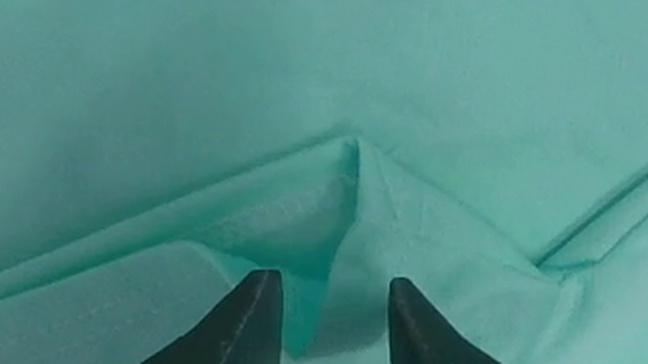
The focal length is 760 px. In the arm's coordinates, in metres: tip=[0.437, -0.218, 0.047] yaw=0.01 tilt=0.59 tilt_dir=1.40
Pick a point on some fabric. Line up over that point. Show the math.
Fabric: at (567, 29)
Going straight down, the gripper lands at: (316, 244)
Error right in the image ≈ 0.054 m
Error up in the image ≈ 0.048 m
Image right, in the arm's axes = (cos(yaw), sin(yaw)) = (cos(0.01), sin(0.01)) = (1.000, 0.010)
Image up, in the arm's axes = (-sin(yaw), cos(yaw)) = (-0.010, 1.000)
Move = error right × image right + error up × image up = 0.054 × (1.000, 0.010) + 0.048 × (-0.010, 1.000) = (0.054, 0.049) m
New position = tip + move = (0.437, -0.218) + (0.054, 0.049) = (0.491, -0.169) m
Length of the move = √(0.054² + 0.049²) = 0.073 m
Lined up to begin with (within 0.02 m)? 0.073 ≥ 0.02, so no
